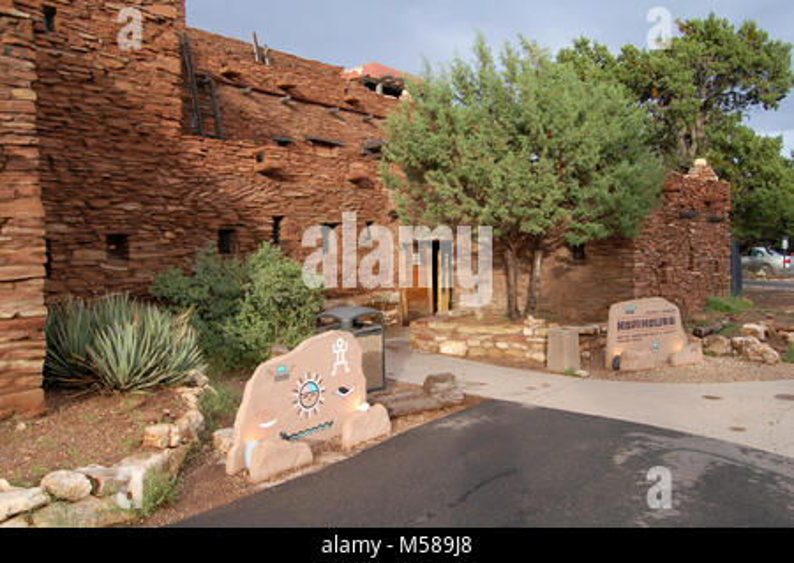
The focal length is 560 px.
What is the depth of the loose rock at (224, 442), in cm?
541.0
